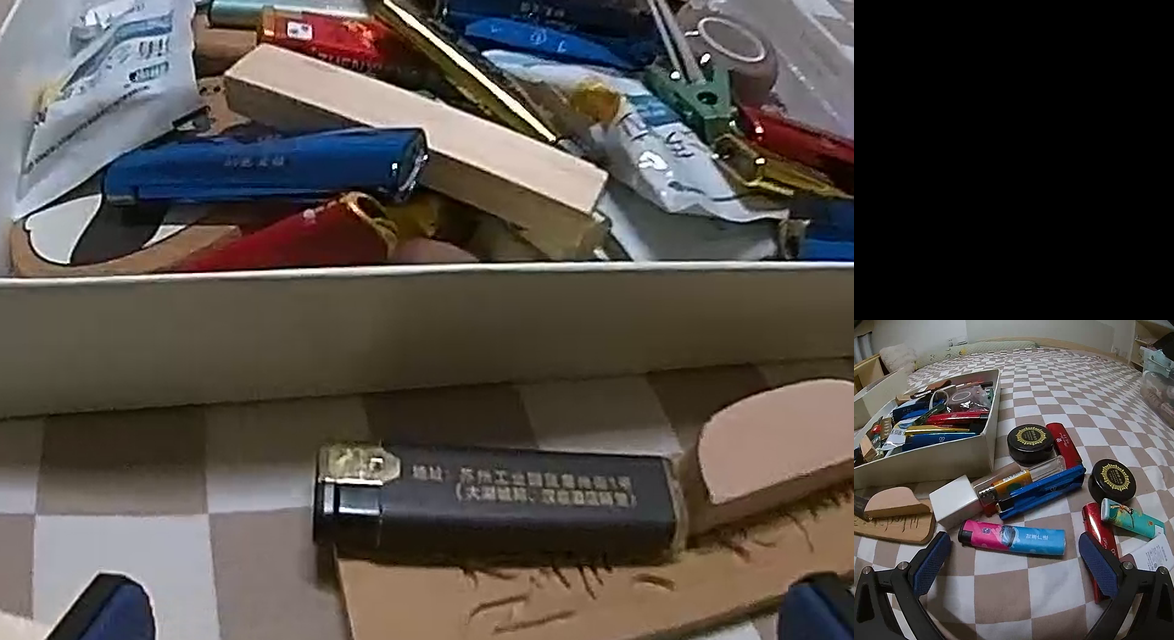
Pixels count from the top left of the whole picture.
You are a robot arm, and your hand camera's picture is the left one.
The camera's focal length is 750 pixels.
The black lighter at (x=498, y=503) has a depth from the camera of 149 mm.
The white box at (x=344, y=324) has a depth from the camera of 153 mm.
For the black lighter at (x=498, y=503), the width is 24 mm.
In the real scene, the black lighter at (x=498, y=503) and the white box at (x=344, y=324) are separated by 48 mm, point to point.
